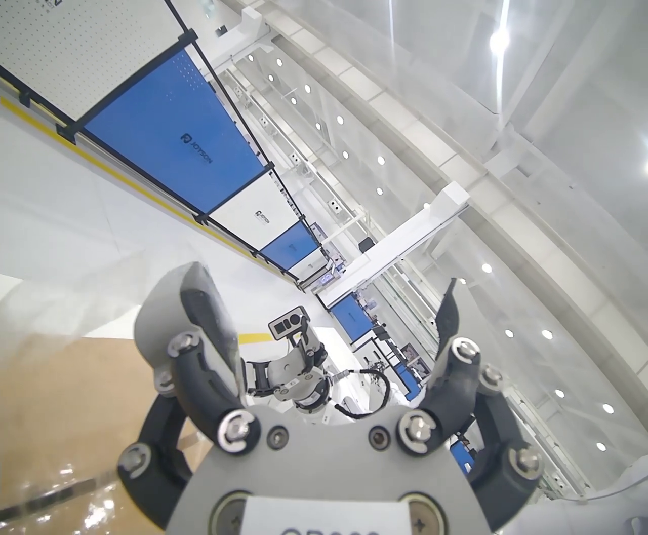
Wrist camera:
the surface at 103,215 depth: 149.3 centimetres
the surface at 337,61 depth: 622.6 centimetres
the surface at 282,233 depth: 414.2 centimetres
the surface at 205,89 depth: 188.4 centimetres
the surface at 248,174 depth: 279.8 centimetres
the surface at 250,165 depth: 272.7 centimetres
